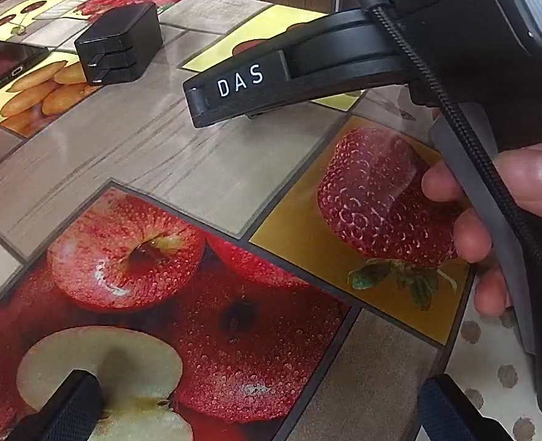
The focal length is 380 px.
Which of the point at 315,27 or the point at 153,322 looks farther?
the point at 153,322

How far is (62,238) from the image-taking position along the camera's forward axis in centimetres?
14.3

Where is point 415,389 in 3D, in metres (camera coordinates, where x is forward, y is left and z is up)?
(0.106, -0.046, -0.052)

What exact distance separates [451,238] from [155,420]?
12.9cm

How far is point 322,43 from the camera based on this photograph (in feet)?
0.305

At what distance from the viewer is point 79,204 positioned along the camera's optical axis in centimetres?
15.6

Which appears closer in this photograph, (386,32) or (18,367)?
(386,32)

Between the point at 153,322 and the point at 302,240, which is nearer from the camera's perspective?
the point at 153,322

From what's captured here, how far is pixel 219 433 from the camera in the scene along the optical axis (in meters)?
0.097

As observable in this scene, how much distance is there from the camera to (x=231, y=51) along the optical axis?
0.251 meters

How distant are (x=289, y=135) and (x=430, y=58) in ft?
0.373

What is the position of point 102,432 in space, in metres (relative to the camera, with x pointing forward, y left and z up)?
(0.094, 0.051, -0.062)

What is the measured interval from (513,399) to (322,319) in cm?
7.5

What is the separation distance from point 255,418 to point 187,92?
11.5cm

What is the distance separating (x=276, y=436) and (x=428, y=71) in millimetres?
103

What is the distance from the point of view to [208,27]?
0.917 ft

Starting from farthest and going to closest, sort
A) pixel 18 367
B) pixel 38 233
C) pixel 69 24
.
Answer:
pixel 69 24
pixel 38 233
pixel 18 367

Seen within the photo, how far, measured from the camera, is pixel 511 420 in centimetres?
9.6

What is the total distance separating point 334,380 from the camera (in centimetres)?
10.8

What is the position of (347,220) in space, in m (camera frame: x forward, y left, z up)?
(0.149, -0.030, 0.000)

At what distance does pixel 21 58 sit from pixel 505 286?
15.17 inches

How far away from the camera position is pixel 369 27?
8.5cm

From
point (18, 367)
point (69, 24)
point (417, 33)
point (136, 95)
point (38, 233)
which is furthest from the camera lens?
point (69, 24)
